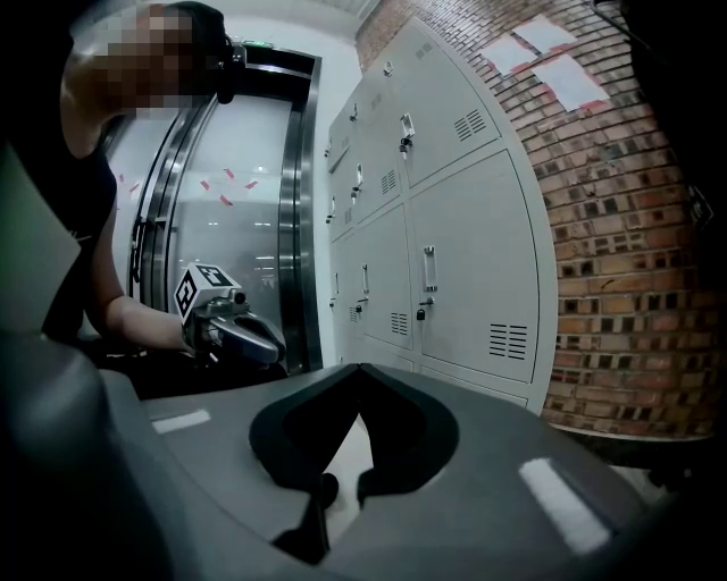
> Any idea how far the spot at pixel (217, 313) is from the spot at pixel (384, 348)? (in inches) Digits only.
18.6
> Point to any lockers, then give the depth in inches.
(454, 260), 12.9 in
> Check whether the spot at pixel (257, 235) lies at a greater depth than the spot at pixel (487, 330).
Yes
